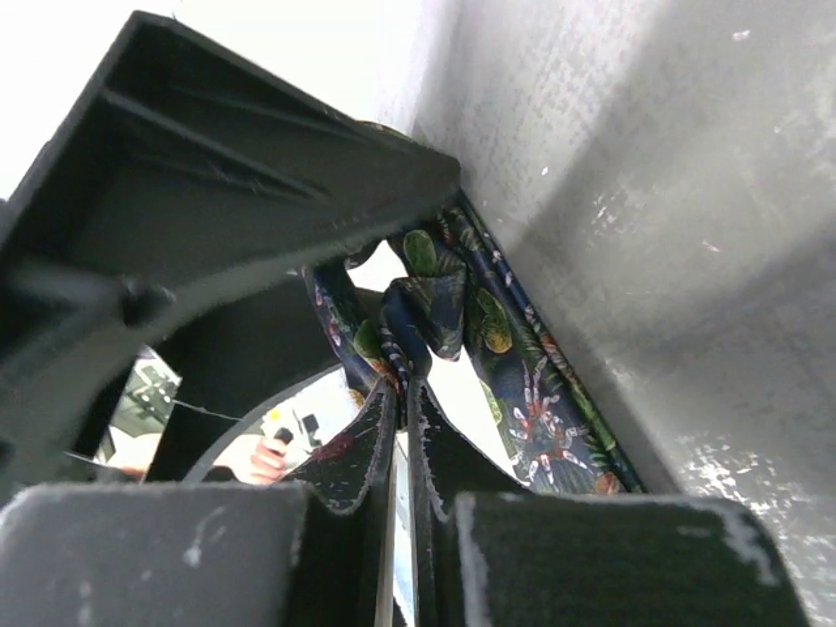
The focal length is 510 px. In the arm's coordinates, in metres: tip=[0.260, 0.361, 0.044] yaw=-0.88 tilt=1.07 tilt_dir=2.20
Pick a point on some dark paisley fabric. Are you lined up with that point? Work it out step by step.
Dark paisley fabric: pixel (460, 299)
Spot straight below the gripper: (473, 357)
Offset right in the image ≈ -0.008 m
Offset up in the image ≈ 0.018 m
Image right, in the arm's axes = (cos(yaw), sin(yaw)) = (cos(-0.88), sin(-0.88)) = (0.637, -0.771)
Image up, in the arm's axes = (-sin(yaw), cos(yaw)) = (0.771, 0.637)
Move = offset right × image right + offset up × image up = -0.008 × (0.637, -0.771) + 0.018 × (0.771, 0.637) = (0.009, 0.018) m
Target = tip + move = (0.260, 0.361) + (0.009, 0.018) = (0.269, 0.379) m
Distance to move = √(0.009² + 0.018²) = 0.02012 m
Lined up (within 0.02 m)? 0.02012 ≥ 0.02, so no
